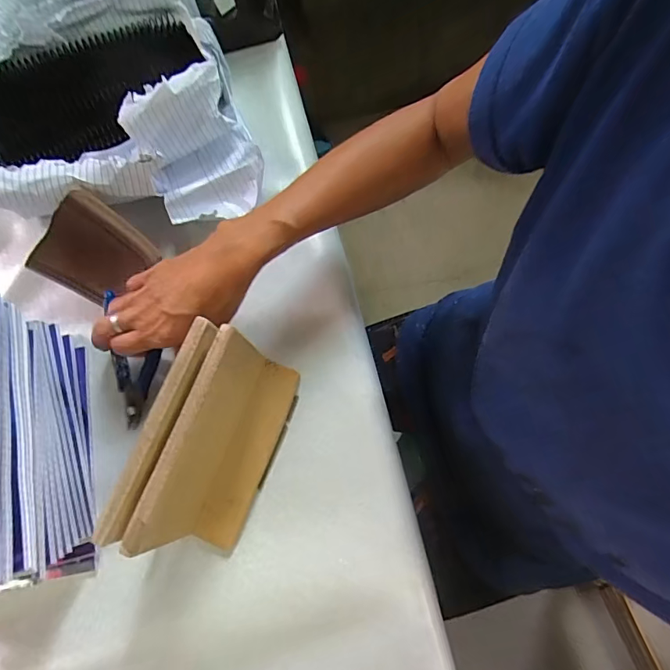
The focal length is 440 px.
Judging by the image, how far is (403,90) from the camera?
4.986ft

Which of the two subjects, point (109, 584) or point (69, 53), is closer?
point (109, 584)

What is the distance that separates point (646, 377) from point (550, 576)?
0.35m

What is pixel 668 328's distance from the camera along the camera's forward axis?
0.20 metres

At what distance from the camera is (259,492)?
14.79 inches

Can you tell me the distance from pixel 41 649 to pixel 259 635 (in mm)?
176

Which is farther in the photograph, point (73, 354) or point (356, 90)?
point (356, 90)

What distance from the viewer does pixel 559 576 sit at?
0.46 m

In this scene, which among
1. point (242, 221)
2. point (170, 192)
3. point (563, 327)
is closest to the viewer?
point (563, 327)

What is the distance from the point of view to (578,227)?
0.764 ft

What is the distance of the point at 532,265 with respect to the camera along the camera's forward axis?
0.878 feet

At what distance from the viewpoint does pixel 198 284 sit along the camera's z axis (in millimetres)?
328

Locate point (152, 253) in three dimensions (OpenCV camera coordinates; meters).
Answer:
(-0.171, -0.076, 0.412)

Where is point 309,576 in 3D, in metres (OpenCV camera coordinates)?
(-0.021, 0.195, 0.354)

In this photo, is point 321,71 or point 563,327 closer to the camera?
point 563,327

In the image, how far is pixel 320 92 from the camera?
137.5cm

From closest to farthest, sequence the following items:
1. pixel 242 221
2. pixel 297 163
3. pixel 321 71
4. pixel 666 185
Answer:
pixel 666 185
pixel 242 221
pixel 297 163
pixel 321 71

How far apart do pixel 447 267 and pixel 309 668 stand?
113.7 cm

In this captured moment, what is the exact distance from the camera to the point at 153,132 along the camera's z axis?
0.41m

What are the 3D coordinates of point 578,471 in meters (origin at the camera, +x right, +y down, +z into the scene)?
(0.147, 0.083, 0.269)

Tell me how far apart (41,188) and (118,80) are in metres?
0.14

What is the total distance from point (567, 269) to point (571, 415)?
8.9cm

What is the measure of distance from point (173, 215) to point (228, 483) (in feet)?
0.84
